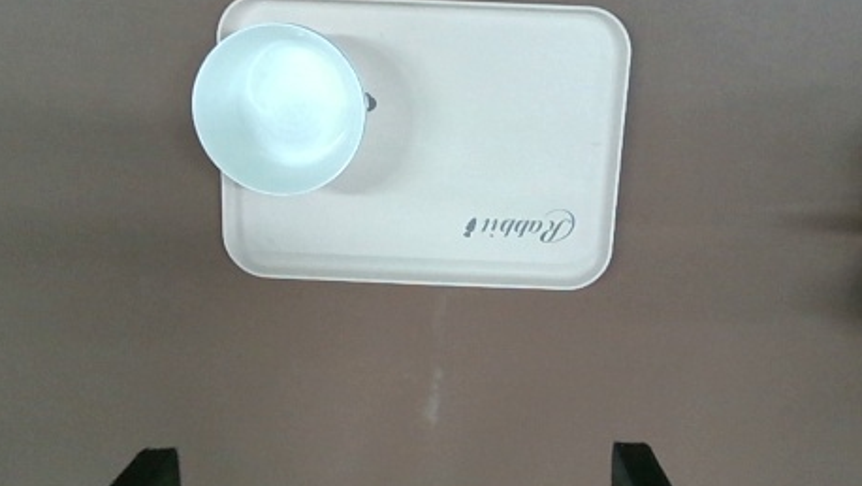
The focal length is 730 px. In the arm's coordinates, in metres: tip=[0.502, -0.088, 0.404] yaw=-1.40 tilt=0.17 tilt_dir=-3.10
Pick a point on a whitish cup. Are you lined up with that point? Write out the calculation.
Whitish cup: at (277, 112)
Where the gripper would land: (443, 130)
Gap right in the picture ≈ -0.124 m
Gap up in the picture ≈ 0.019 m
Picture right, in the arm's axes = (cos(yaw), sin(yaw)) = (cos(-1.40), sin(-1.40)) = (0.170, -0.985)
Picture up, in the arm's axes = (-sin(yaw), cos(yaw)) = (0.985, 0.170)
Move = gap right · picture right + gap up · picture up = -0.124 · (0.170, -0.985) + 0.019 · (0.985, 0.170) = (-0.002, 0.125) m
Target = tip + move = (0.502, -0.088) + (-0.002, 0.125) = (0.500, 0.037) m
Length of the move = √((-0.002)² + 0.125²) = 0.125 m
Lined up (within 0.02 m)? 0.125 ≥ 0.02, so no
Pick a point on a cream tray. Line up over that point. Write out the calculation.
Cream tray: at (478, 129)
Where the gripper would land: (443, 130)
Gap right in the picture ≈ 0.026 m
Gap up in the picture ≈ 0.001 m
Picture right, in the arm's axes = (cos(yaw), sin(yaw)) = (cos(-1.40), sin(-1.40)) = (0.170, -0.985)
Picture up, in the arm's axes = (-sin(yaw), cos(yaw)) = (0.985, 0.170)
Move = gap right · picture right + gap up · picture up = 0.026 · (0.170, -0.985) + 0.001 · (0.985, 0.170) = (0.005, -0.025) m
Target = tip + move = (0.502, -0.088) + (0.005, -0.025) = (0.507, -0.113) m
Length of the move = √(0.005² + (-0.025)²) = 0.025 m
Lined up before the move (within 0.02 m)? 0.025 ≥ 0.02, so no
